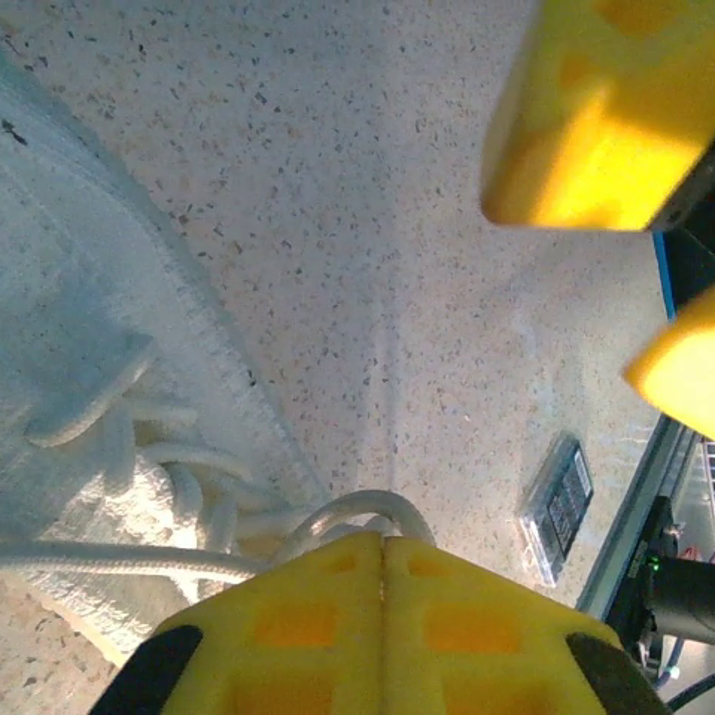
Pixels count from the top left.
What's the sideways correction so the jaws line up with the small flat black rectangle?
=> 0.110 metres right
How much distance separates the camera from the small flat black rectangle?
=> approx. 0.358 metres
